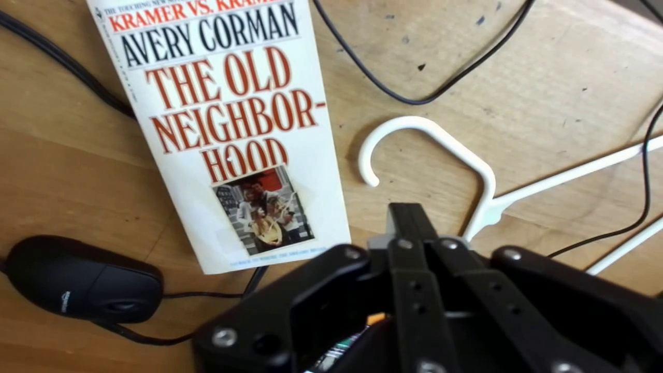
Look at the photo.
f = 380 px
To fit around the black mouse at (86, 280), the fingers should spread 2.1 inches.
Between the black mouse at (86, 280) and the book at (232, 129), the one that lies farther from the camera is the black mouse.
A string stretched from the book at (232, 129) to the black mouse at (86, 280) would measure 6.1 inches.
